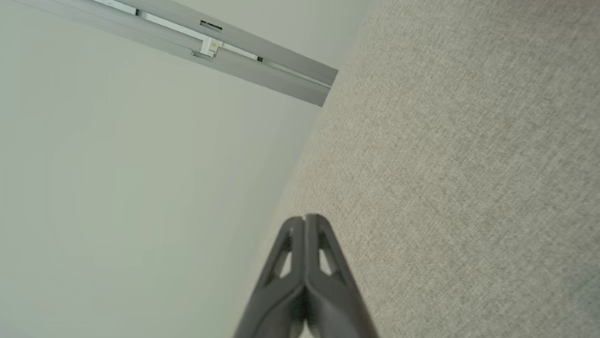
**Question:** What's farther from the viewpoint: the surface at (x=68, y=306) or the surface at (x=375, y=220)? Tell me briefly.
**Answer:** The surface at (x=68, y=306).

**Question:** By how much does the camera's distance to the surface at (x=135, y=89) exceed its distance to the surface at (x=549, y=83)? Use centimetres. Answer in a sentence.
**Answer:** I'd say 49 centimetres.

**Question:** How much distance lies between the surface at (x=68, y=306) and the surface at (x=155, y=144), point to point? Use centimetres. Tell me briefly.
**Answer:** Around 44 centimetres.

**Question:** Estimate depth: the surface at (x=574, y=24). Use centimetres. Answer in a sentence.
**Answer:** I'd estimate 16 centimetres.

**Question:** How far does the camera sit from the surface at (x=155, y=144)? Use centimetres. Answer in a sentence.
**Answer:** That's 71 centimetres.

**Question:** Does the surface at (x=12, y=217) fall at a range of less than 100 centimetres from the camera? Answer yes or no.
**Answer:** Yes.

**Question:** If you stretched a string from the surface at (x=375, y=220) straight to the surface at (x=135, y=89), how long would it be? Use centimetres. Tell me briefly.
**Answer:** ~55 centimetres

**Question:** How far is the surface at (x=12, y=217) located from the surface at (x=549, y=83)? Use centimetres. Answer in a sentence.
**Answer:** They're about 84 centimetres apart.

